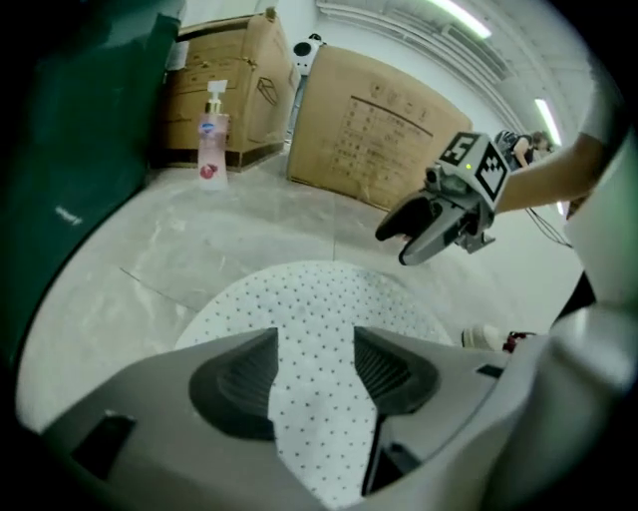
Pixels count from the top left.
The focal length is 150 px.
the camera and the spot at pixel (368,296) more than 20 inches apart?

no

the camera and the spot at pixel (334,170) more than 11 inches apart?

yes

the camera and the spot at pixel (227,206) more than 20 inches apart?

no

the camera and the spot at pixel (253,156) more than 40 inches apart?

no

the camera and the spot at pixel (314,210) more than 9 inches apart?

yes

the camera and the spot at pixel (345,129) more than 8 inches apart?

yes

